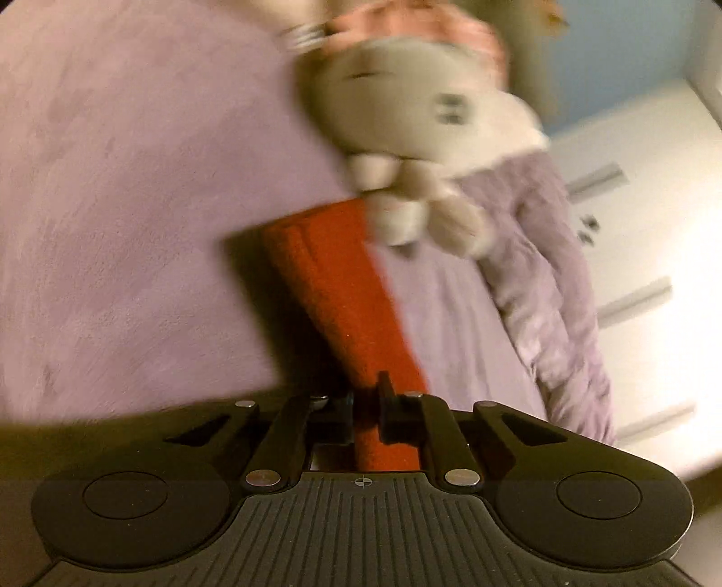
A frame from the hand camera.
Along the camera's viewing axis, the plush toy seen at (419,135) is 0.245 m out.
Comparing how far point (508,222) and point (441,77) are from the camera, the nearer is point (441,77).
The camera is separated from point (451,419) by 0.088 m.
